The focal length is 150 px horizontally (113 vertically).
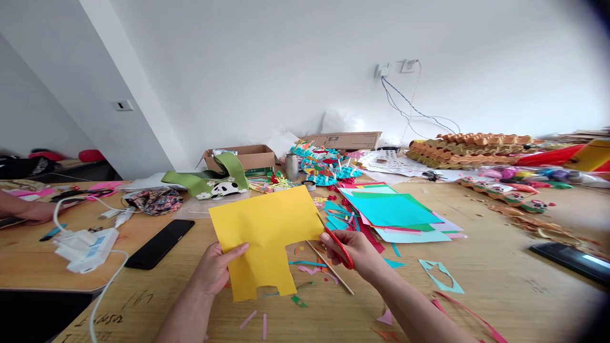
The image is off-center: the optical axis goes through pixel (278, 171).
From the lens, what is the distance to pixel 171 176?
19.41 inches

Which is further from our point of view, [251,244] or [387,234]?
[387,234]

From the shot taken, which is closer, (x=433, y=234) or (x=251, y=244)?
(x=251, y=244)

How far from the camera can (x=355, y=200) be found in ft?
1.779

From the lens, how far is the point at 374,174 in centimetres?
76.2

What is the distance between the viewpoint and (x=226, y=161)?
0.485m

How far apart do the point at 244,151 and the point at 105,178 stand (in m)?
1.560

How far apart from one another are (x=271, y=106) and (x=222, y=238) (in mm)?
1316

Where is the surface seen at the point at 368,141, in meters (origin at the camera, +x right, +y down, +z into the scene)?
(0.522, -0.228, 0.864)

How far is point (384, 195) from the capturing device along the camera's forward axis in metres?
0.564

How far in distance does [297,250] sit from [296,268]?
0.047 meters

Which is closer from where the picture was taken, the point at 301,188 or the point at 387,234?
the point at 301,188

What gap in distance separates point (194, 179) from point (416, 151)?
1.239 metres

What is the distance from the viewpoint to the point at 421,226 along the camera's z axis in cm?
41.6

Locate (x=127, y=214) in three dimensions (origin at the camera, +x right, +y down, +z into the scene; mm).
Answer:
(-543, 206, 535)

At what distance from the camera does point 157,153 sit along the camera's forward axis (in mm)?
1171

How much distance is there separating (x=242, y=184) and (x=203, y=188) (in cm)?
14.5

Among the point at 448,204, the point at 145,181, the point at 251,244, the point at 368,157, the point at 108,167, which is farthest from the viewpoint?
the point at 108,167

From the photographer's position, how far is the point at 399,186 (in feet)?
2.113

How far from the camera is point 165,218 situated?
0.537 metres

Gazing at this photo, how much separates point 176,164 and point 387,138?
5.728 feet

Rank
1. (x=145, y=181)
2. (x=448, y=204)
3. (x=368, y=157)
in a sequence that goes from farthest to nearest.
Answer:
(x=368, y=157) → (x=145, y=181) → (x=448, y=204)

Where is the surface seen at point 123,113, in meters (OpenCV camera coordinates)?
(-1.017, -0.496, 0.980)
